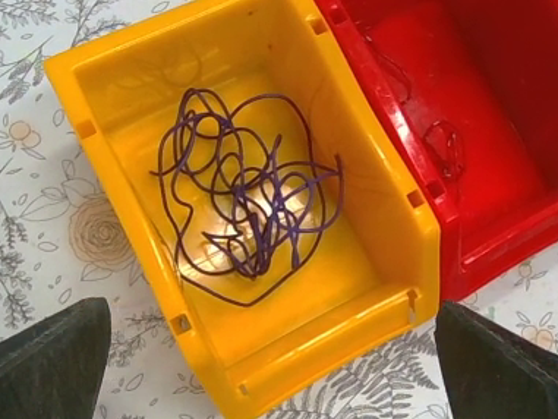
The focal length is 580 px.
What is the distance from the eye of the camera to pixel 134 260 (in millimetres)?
303

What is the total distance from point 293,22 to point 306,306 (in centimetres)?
14.4

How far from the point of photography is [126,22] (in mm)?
331

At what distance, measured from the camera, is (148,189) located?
12.14 inches

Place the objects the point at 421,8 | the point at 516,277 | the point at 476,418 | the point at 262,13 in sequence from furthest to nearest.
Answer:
the point at 421,8 → the point at 516,277 → the point at 262,13 → the point at 476,418

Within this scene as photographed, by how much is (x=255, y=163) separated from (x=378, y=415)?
0.501 ft

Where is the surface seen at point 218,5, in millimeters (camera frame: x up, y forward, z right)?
(88, 255, -26)

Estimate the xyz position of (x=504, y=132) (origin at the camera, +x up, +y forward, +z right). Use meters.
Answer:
(0.046, 0.348, 0.136)

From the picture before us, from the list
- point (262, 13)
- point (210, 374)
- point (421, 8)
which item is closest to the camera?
point (210, 374)

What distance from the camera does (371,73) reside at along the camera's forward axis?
0.26 m

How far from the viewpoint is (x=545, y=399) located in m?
0.09

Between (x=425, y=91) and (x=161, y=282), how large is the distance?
205 millimetres

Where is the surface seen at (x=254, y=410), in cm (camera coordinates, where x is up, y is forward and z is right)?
(-9.3, 26.1, -1.2)

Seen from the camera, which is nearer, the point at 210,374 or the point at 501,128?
the point at 210,374

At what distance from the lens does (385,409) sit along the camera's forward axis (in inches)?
12.03

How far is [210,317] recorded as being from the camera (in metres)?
0.30

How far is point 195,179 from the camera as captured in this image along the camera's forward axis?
1.026 ft

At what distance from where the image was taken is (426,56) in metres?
0.35

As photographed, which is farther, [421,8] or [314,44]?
[421,8]

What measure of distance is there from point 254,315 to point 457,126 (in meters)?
0.17

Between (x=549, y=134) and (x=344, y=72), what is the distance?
140mm

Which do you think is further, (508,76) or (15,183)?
(508,76)

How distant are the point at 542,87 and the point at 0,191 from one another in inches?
11.60
